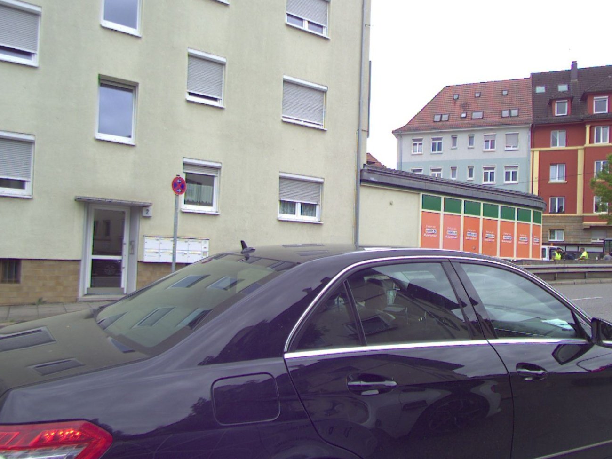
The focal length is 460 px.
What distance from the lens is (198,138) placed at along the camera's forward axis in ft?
42.2

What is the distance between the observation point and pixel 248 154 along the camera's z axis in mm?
13638

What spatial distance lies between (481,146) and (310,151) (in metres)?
40.6

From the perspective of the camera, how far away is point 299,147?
1460 centimetres

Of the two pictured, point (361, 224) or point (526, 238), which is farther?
point (526, 238)

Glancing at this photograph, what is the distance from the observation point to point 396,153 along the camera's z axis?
2108 inches

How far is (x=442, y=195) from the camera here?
58.9ft

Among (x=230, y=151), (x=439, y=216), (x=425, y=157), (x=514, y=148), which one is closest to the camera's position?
(x=230, y=151)

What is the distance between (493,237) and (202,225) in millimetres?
12769

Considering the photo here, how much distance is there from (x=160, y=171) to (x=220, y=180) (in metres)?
1.68

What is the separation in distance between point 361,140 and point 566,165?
39.7m

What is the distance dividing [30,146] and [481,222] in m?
16.1

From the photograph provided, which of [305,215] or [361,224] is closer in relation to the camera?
[305,215]

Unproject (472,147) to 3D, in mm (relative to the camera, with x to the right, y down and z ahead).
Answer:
(18145, -8520, 50291)

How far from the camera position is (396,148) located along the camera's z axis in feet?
175

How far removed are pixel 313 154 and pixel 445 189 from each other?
621 centimetres

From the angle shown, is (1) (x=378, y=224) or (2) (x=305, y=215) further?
(1) (x=378, y=224)

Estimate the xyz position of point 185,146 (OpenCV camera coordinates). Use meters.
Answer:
(-3.25, -2.17, 12.70)

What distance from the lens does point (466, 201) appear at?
18.7 m

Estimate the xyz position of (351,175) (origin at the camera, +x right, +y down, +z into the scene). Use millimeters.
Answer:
(1547, -1761, 15610)

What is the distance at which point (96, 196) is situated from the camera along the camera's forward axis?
11.2 m

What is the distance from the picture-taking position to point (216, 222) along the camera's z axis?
13124 millimetres

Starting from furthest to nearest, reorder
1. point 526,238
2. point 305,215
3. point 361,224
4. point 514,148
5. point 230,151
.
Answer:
1. point 514,148
2. point 526,238
3. point 361,224
4. point 305,215
5. point 230,151
